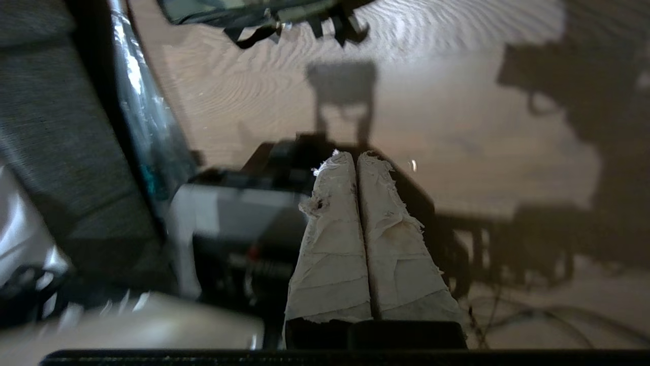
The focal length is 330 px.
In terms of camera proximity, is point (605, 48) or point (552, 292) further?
point (552, 292)

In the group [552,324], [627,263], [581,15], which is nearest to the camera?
[581,15]

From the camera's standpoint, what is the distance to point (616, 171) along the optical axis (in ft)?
1.756

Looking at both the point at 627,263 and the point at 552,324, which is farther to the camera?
the point at 552,324

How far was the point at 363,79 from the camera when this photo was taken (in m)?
0.616

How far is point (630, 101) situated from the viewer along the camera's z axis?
48.6 cm

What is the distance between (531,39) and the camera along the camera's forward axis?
49.5 cm

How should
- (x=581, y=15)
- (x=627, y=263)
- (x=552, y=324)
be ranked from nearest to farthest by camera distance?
(x=581, y=15), (x=627, y=263), (x=552, y=324)

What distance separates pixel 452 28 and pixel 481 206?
337 millimetres

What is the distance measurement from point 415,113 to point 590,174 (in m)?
0.311

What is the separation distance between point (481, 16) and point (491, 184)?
0.295m

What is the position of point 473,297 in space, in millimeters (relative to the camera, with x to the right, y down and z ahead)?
(350, 269, 784)

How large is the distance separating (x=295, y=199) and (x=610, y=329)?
29.16 inches

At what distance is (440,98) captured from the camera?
583mm

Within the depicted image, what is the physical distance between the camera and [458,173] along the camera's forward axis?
63.6cm

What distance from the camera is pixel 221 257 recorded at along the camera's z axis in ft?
1.879

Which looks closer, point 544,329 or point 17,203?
point 17,203

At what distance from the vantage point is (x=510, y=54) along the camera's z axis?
20.26 inches

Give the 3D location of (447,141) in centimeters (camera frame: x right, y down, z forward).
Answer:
(22.4, -8.2, 61.3)

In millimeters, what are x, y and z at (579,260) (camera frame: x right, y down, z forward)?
(492, 147, 636)

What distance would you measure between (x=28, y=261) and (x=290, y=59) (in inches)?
25.95

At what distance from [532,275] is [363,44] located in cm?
58.6

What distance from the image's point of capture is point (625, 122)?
0.499 metres
